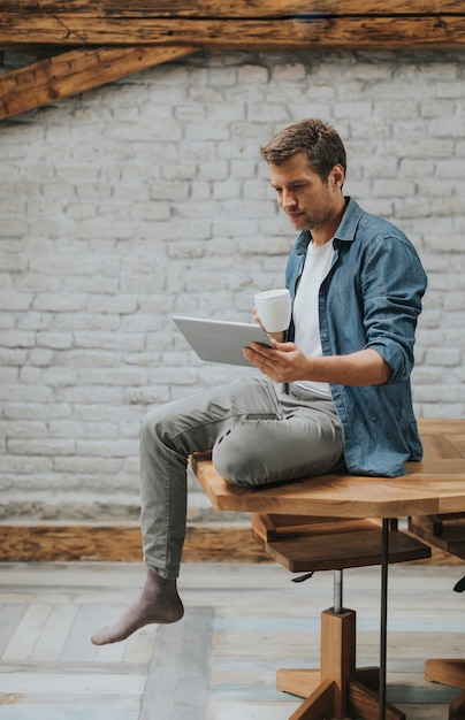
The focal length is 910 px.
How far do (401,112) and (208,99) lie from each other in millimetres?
908

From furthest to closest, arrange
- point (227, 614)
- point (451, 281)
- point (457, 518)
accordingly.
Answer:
point (451, 281)
point (227, 614)
point (457, 518)

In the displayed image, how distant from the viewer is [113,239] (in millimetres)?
4375

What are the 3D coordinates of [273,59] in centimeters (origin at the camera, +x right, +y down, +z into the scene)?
(19, -142, 428)

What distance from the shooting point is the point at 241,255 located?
4.39 metres

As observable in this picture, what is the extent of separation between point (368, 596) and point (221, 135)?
222 cm

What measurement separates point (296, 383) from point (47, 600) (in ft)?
5.84

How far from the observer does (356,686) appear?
279 centimetres

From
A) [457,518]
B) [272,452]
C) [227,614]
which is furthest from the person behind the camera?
[227,614]

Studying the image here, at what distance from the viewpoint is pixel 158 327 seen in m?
4.41

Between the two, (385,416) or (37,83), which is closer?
(385,416)

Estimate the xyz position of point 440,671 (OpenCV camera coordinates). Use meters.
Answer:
(0.70, 1.04, 3.05)

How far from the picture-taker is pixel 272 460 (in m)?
2.32

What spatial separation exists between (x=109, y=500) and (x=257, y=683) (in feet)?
5.14

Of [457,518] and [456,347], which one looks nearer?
[457,518]

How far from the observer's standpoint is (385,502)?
2.19 m

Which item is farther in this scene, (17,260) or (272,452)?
(17,260)

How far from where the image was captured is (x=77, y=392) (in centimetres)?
444

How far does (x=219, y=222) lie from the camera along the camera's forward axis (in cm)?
437

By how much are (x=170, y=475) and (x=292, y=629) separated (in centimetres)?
125

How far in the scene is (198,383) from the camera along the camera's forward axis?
4.43 meters

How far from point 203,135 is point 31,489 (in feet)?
6.26

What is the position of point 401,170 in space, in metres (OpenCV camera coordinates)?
(0.80, -0.90, 4.31)
